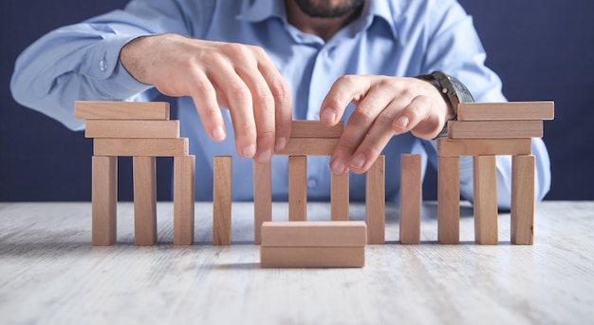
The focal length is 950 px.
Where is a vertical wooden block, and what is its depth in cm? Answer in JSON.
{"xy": [103, 200], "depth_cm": 78.2}
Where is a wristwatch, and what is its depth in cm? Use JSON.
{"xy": [449, 93], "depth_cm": 87.9}
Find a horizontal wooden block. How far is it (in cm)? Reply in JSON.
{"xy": [314, 234], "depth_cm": 68.5}
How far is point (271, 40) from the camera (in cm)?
121.1
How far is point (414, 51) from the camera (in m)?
1.231
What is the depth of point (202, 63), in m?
0.791
